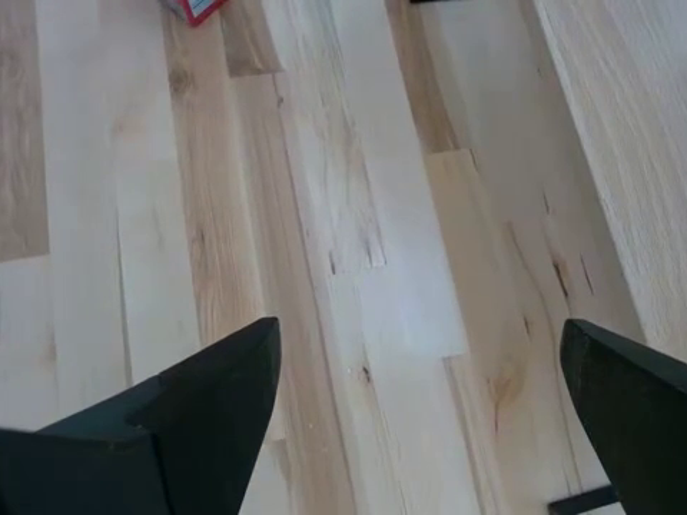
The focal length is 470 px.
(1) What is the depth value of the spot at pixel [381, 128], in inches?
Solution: 13.9in
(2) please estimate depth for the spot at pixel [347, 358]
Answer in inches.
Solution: 12.2in
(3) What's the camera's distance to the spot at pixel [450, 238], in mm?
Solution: 333mm
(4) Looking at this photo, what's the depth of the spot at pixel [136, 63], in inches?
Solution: 14.1in
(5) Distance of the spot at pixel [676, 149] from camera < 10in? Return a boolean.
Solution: true
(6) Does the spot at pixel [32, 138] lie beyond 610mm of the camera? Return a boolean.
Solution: false
